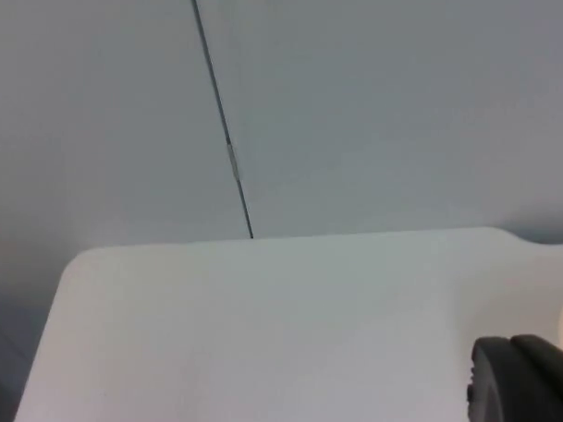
point x=199, y=374 observed depth (meters): 0.538
range to point x=354, y=238 (meters): 0.632
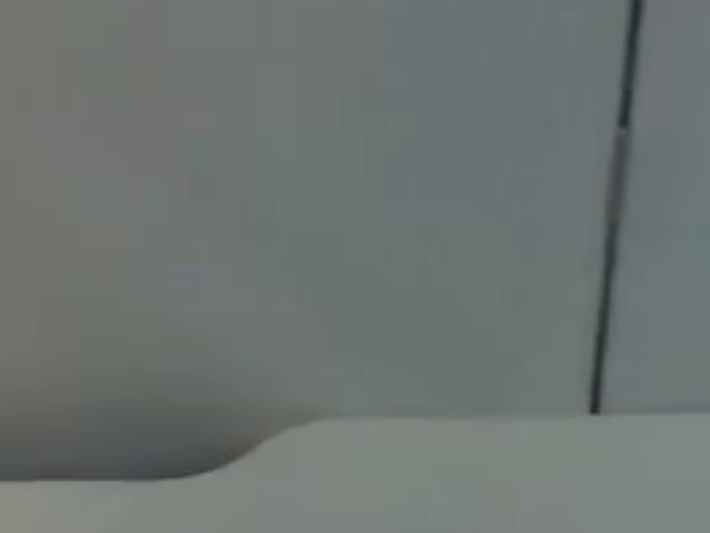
point x=533, y=255 observed depth (meters): 0.580
range to point x=121, y=296 (meters): 0.600
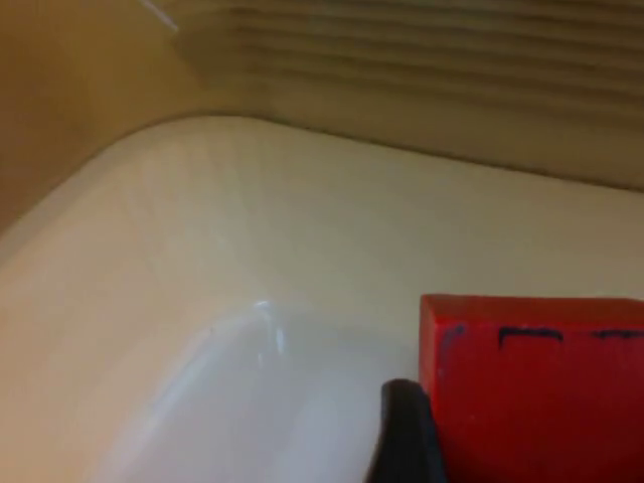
point x=242, y=354 observed depth (meters): 0.353
range to point x=210, y=439 (meters): 0.312
